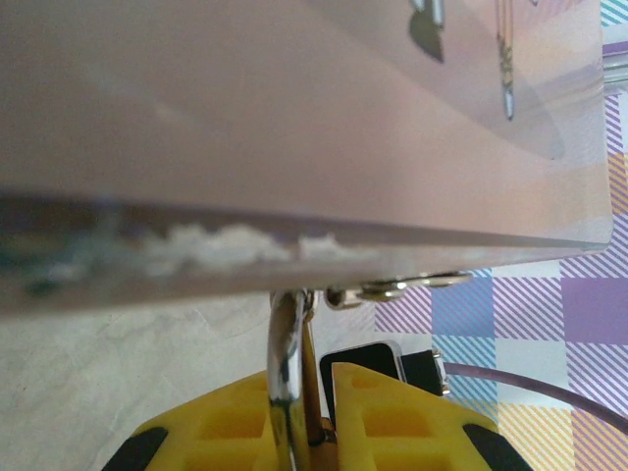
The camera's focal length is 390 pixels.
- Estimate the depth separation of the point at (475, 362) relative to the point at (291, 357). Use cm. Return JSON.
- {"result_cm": 49.7}
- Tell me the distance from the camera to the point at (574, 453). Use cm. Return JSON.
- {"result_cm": 49.7}
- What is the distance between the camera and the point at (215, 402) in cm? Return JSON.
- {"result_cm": 7.0}
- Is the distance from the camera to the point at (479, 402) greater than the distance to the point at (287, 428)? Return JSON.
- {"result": true}
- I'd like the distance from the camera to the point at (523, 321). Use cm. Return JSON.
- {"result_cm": 54.6}
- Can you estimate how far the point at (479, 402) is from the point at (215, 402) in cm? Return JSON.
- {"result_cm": 58.3}
